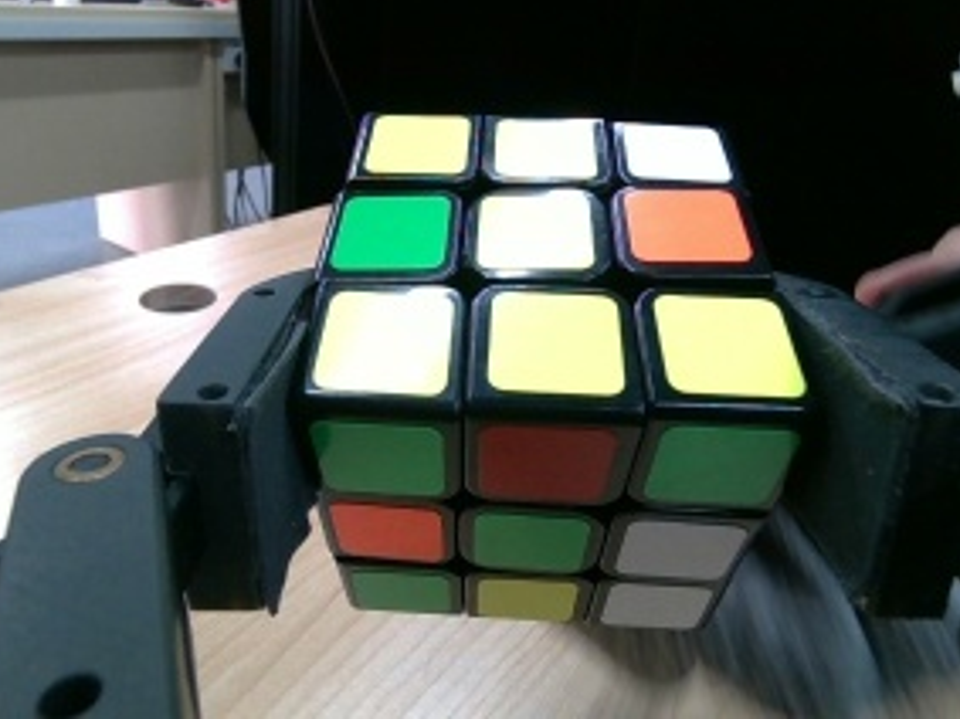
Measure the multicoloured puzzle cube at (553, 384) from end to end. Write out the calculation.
True span ~ 8.3 cm
Endpoints: (538, 617), (572, 119)
Apparent span = sqrt((572 - 538)**2 + (617 - 119)**2) = 499 px
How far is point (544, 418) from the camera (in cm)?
8.1
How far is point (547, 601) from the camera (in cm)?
11.3
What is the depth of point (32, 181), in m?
1.515
